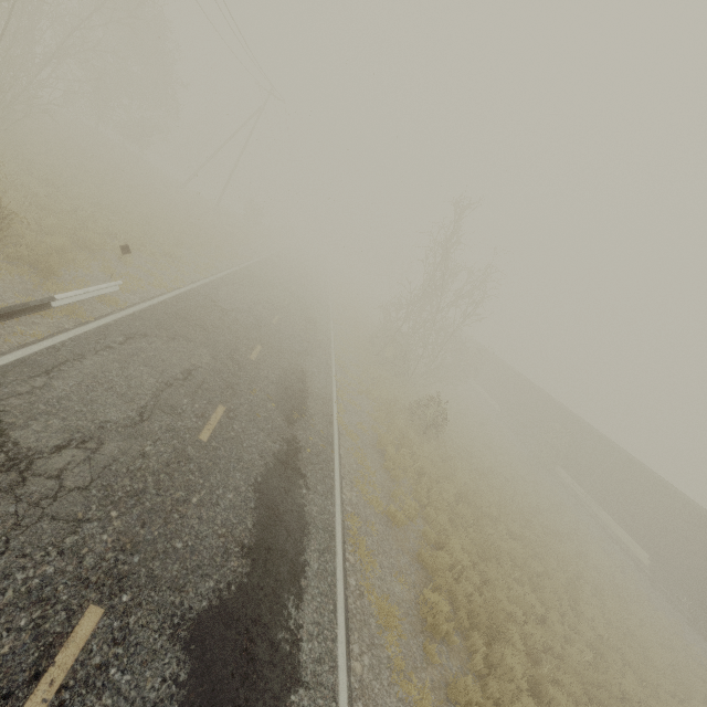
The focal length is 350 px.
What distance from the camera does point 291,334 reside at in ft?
57.2

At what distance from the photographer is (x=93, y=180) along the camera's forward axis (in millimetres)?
18641

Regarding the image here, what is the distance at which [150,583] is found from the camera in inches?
185

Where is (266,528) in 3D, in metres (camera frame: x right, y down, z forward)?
(-1.64, 3.31, 6.68)

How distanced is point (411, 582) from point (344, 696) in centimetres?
355

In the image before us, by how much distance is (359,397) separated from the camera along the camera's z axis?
55.6ft

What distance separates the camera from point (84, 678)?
11.9 ft

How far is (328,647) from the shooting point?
18.4 feet

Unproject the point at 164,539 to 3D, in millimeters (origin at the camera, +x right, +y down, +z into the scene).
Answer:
(-2830, 2781, 5281)

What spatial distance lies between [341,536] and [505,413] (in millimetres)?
32073

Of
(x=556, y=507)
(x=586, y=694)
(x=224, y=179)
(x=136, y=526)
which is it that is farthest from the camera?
(x=224, y=179)

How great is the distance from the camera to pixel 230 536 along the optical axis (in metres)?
6.04

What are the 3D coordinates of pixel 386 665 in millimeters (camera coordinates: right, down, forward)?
(569, 5449, 6172)

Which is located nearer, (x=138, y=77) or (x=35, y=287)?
(x=35, y=287)

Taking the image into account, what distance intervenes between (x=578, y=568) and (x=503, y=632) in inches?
365

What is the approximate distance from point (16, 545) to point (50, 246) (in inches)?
366

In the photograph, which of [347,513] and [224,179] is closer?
[347,513]

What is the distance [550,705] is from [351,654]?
5.35 m

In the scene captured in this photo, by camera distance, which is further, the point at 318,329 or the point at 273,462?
the point at 318,329

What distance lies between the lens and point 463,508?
1245 centimetres

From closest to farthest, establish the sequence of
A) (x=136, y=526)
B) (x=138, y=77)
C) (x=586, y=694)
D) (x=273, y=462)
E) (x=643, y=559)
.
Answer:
(x=136, y=526) < (x=273, y=462) < (x=586, y=694) < (x=643, y=559) < (x=138, y=77)

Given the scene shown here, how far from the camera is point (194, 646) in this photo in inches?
175
